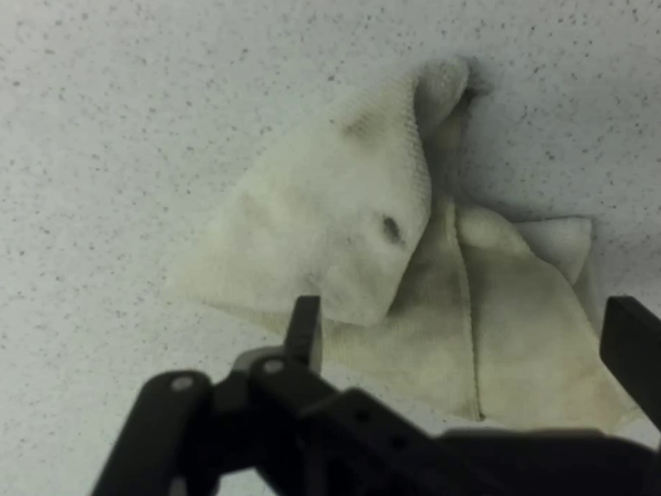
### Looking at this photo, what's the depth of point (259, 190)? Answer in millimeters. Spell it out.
two hundred twenty millimetres

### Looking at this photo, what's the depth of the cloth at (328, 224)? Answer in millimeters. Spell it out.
two hundred thirteen millimetres

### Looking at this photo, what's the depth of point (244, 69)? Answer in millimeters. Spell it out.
two hundred ten millimetres

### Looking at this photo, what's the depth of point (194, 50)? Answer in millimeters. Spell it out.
two hundred seven millimetres

